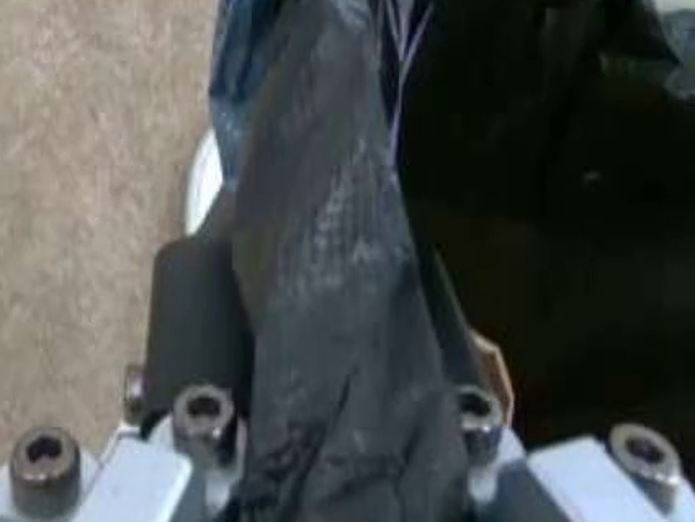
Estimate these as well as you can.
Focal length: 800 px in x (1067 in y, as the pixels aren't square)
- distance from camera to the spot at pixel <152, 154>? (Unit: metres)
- 0.570 metres
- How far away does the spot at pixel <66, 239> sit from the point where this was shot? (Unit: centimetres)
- 51.4 centimetres
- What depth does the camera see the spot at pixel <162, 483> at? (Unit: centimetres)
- 8.6 centimetres
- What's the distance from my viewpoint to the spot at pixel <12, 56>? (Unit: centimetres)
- 52.8 centimetres
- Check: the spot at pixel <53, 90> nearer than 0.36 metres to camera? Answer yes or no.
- no
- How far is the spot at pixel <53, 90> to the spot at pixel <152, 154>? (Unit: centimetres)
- 7.9 centimetres
